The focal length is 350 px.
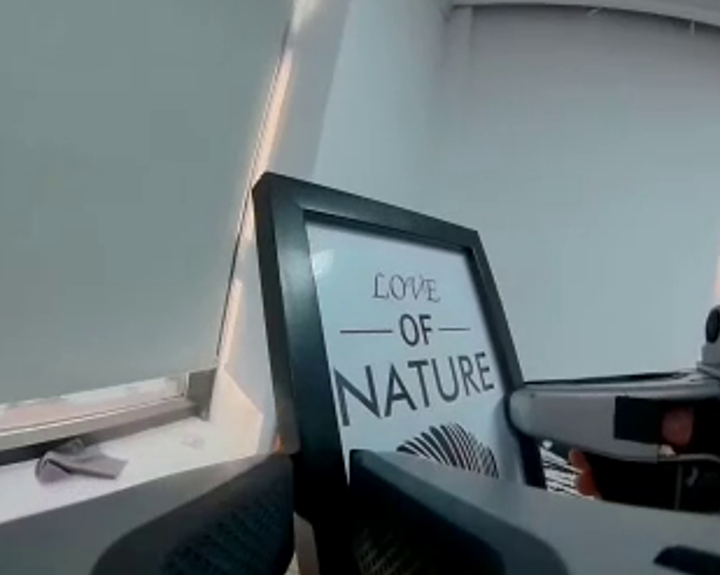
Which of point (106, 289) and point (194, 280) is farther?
point (194, 280)

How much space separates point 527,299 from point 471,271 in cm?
202.6

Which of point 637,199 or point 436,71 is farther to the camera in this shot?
point 436,71

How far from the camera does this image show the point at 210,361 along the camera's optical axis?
127.6 cm

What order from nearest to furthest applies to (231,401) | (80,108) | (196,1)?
1. (80,108)
2. (196,1)
3. (231,401)

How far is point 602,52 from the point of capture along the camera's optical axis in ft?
5.771

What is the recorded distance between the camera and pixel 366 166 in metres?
1.475

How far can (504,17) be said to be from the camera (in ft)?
6.524

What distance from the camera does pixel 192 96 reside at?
3.070ft

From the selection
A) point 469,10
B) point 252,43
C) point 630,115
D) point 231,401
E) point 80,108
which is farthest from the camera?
point 469,10

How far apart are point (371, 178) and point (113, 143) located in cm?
104.6

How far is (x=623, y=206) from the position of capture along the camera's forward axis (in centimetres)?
176.9

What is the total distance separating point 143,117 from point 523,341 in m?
2.113

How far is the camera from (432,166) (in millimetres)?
2194

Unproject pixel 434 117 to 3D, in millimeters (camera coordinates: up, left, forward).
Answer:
(1080, -486, 2103)

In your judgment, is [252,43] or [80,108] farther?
[252,43]

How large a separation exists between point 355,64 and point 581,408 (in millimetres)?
1428

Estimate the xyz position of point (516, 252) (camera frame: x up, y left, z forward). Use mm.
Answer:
(205, -927, 2014)

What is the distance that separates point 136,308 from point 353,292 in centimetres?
105.9

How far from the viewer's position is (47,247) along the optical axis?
684 millimetres

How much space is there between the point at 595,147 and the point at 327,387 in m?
2.375

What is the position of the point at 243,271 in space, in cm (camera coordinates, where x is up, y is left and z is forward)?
(6.1, 43.3, 126.4)

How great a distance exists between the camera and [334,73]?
113.1 cm
